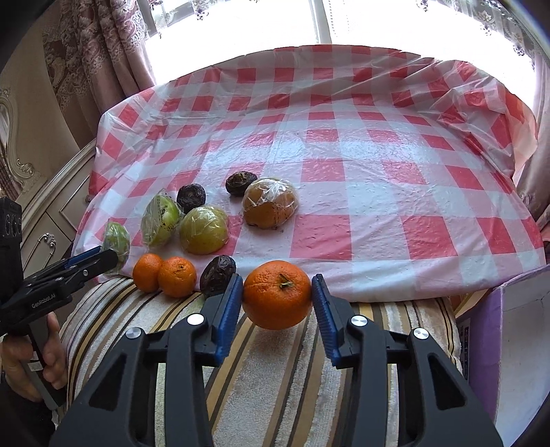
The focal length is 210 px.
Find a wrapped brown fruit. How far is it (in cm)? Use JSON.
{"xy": [270, 202], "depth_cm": 20.5}
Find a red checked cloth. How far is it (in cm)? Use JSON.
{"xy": [343, 154], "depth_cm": 28.8}
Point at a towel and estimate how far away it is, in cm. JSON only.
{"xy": [292, 371], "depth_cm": 10.7}
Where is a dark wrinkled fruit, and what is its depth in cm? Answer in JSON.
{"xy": [217, 274], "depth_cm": 16.1}
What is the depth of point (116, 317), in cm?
14.7
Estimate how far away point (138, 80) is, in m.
0.48
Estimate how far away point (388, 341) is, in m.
0.07
